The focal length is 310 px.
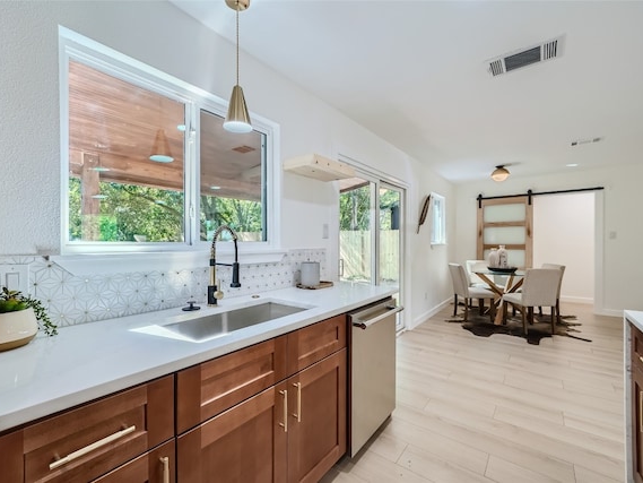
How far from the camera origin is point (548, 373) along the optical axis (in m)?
2.94

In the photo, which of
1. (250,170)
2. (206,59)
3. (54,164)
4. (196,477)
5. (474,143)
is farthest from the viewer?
(474,143)

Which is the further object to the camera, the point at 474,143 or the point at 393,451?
the point at 474,143

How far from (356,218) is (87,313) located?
2616 millimetres

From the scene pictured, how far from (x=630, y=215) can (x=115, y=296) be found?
685cm

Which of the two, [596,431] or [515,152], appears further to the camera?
[515,152]

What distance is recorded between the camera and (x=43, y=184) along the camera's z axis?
1129mm

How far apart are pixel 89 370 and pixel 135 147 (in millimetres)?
1079

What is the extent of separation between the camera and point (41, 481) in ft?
2.09

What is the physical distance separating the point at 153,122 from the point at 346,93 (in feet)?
4.95

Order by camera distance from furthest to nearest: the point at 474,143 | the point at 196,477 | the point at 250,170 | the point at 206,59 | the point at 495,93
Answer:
the point at 474,143, the point at 495,93, the point at 250,170, the point at 206,59, the point at 196,477

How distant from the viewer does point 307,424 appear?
1.40 meters

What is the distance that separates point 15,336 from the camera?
2.97 feet

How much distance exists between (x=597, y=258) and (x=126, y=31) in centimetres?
681

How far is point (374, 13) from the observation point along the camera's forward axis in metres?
1.62

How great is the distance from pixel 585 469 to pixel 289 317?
184cm

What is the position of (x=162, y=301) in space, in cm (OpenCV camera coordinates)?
(-76, 29, 147)

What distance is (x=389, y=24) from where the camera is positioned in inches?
67.3

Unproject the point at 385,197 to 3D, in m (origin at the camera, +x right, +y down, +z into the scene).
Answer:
(0.80, -0.55, 3.94)

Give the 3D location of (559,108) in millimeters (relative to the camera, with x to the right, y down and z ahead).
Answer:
(2055, -1151, 2761)

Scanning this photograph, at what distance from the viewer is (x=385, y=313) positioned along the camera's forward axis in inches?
77.0

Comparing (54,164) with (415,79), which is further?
(415,79)

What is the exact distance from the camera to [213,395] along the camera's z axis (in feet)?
3.24
